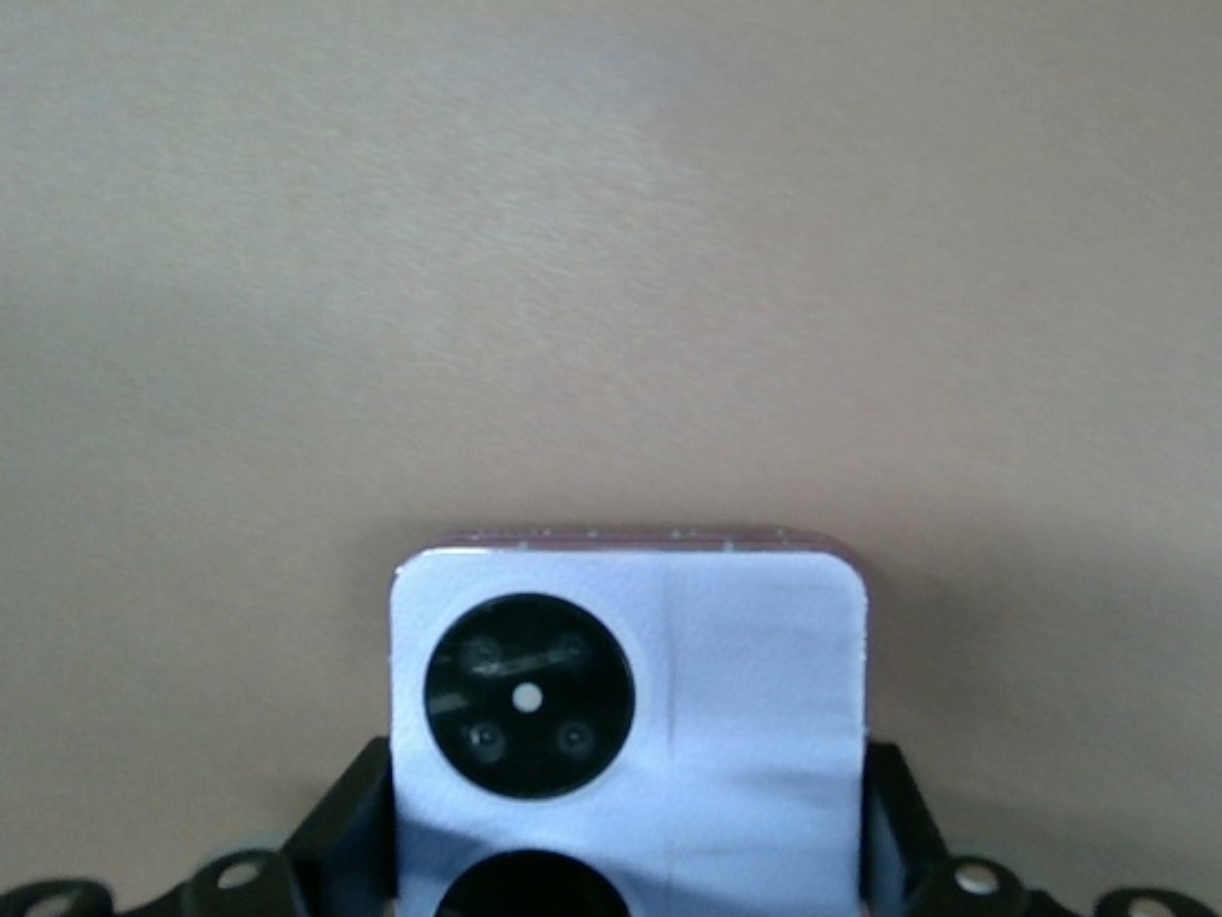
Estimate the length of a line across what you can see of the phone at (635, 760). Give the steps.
True size ≈ 7.4 cm
Edge pixels: (393, 760), (861, 760)
Size in pixels = 861 − 393 = 468 px
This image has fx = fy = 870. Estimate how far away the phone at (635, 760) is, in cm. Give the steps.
Distance from the camera = focal length × true size / size in pixels = 870 × 7.4 / 468 = 13.8 cm
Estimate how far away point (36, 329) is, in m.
0.156
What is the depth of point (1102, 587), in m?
0.151
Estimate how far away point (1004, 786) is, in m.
0.154
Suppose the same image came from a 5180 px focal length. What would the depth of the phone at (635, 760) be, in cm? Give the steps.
Distance from the camera = focal length × true size / size in pixels = 5180 × 7.4 / 468 = 81.9 cm
